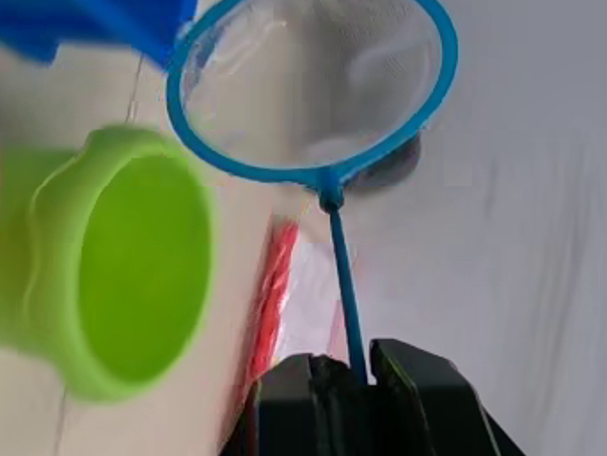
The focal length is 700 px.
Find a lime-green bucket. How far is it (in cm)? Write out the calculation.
Position in the image: (71, 274)
Endpoints: (60, 372), (132, 127)
Size in pixels = sqrt((132 - 60)^2 + (372 - 127)^2) = 255 px
True size ≈ 10.2 cm
Depth = focal length * true size / size in pixels = 700 * 10.2 / 255 = 28.0 cm
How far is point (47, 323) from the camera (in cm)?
25.6
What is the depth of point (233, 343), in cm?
57.8
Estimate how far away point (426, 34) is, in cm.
17.7
